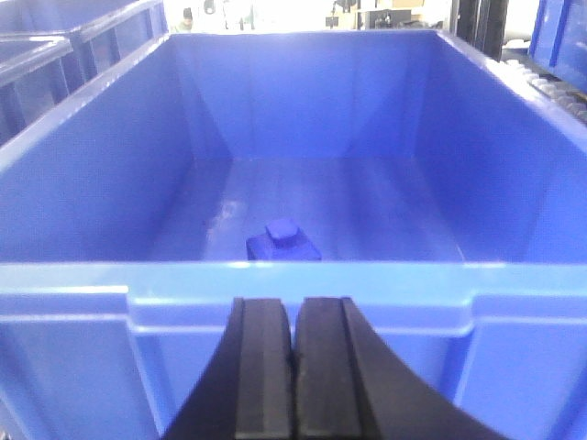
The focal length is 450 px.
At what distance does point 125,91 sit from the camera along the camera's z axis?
15.95 inches

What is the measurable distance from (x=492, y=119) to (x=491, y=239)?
0.10 m

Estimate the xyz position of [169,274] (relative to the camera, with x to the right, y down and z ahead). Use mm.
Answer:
(-47, 26, 169)

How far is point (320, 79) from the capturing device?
0.57 metres

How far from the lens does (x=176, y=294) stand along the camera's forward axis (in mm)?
160

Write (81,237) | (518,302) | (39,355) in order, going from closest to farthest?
(518,302) → (39,355) → (81,237)

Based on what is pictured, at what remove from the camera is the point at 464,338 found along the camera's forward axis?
17.0 centimetres

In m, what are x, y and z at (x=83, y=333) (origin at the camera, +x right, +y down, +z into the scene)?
(-0.082, 0.050, 0.177)

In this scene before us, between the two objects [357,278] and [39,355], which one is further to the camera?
[39,355]

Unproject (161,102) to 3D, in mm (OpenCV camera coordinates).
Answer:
(-146, -113, 499)

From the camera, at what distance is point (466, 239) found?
0.42 meters

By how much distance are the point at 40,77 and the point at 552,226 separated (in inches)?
19.87

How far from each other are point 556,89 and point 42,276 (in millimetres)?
906

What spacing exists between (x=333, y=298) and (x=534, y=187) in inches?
9.52

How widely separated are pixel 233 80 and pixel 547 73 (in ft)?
2.38

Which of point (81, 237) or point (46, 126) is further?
point (81, 237)

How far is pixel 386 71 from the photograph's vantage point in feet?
1.83

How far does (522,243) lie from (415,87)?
29.8cm

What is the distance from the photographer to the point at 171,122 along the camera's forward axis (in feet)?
1.72

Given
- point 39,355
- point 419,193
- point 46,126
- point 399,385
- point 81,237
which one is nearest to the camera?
point 399,385

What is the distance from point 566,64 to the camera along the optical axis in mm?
876

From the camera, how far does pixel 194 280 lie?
166mm
